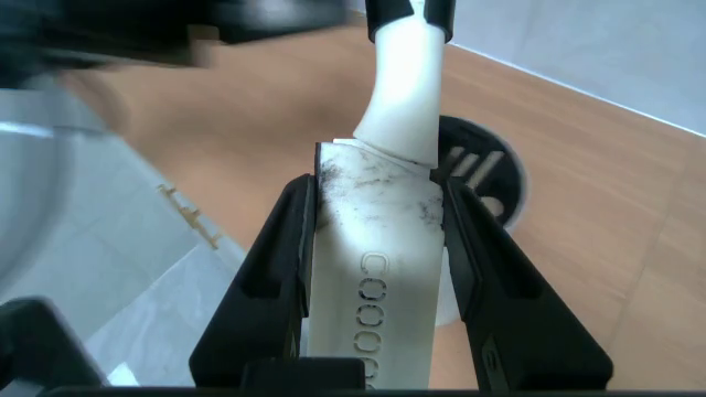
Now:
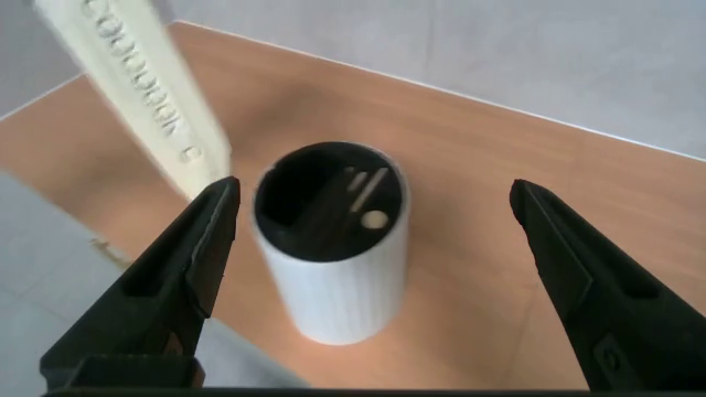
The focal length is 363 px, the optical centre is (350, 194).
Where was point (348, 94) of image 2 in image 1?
hidden
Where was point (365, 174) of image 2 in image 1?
[476, 157]
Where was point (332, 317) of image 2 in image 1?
hidden
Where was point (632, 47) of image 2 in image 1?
out of view
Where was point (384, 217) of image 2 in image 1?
[500, 205]
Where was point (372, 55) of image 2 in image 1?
[461, 30]
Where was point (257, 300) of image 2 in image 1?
hidden
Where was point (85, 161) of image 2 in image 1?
[163, 110]
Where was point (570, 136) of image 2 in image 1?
[682, 141]
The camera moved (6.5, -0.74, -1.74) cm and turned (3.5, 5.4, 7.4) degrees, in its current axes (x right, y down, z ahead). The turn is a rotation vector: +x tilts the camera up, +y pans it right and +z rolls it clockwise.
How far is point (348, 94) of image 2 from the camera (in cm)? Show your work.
Same point in image 1: hidden, so can't triangulate
Estimated depth ≈ 76.6 cm
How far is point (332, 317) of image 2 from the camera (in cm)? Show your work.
Same point in image 1: hidden, so can't triangulate
Estimated depth ≈ 36.4 cm
